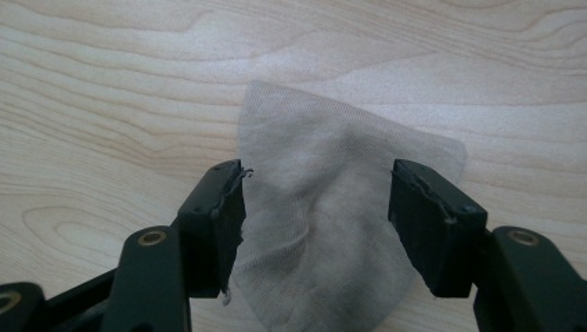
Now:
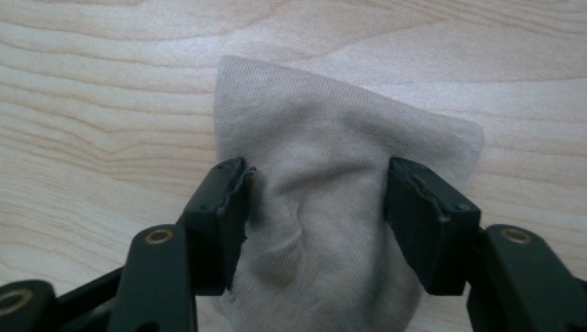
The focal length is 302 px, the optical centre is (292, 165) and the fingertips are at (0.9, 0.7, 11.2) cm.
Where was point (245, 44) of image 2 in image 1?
[270, 67]
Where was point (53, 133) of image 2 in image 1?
[109, 134]
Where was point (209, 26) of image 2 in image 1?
[241, 51]
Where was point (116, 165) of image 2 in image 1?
[160, 162]
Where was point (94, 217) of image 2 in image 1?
[140, 205]
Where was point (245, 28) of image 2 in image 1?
[271, 53]
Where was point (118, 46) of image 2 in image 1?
[166, 64]
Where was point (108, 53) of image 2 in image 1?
[158, 70]
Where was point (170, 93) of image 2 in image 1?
[207, 104]
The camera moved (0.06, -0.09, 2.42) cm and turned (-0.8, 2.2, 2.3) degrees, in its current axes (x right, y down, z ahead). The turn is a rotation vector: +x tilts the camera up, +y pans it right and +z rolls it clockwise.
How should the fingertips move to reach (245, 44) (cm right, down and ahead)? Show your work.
Same point in image 1: (270, 67)
Lens distortion: small
Corrected for the turn = (270, 67) rotated by (0.8, -2.2, -2.3) degrees = (254, 63)
Parallax in y = 63 - 44 = 19 px
Pixels from centre = 63 - 165 = -102 px
Depth = (focal length * move down - pixels from centre * move ahead) / parallax = (302 * (-0.09) - (-102) * 2.42) / 19 = (-27.18 - (-246.84)) / 19 = 219.66 / 19 = 11.6 cm
Right of the camera = (x - centre x) * depth / focal length = (245 - 292) * 11.6 / 302 = -1.8 cm
Down from the camera = (y - centre y) * depth / focal length = (44 - 165) * 11.6 / 302 = -4.6 cm
Offset = (right, down, depth) - fingertips = (-1.8, -4.6, 11.6) - (0.9, 0.7, 11.2) = (-2.7, -5.3, 0.4) cm
Is that point where the fingertips would close? no
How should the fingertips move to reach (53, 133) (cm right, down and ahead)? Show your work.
Same point in image 1: (109, 134)
Lens distortion: small
Corrected for the turn = (109, 134) rotated by (0.8, -2.2, -2.3) degrees = (91, 137)
Parallax in x = 91 - 53 = 38 px
Pixels from centre = 91 - 292 = -201 px
Depth = (focal length * move right - pixels from centre * move ahead) / parallax = (302 * 0.06 - (-201) * 2.42) / 38 = (18.12 - (-486.42)) / 38 = 504.54 / 38 = 13.3 cm
Right of the camera ~ -10.7 cm
Down from the camera ~ -1.4 cm
Offset = (right, down, depth) - fingertips = (-10.7, -1.4, 13.3) - (0.9, 0.7, 11.2) = (-11.6, -2.1, 2.1) cm
Is that point where the fingertips would close? no
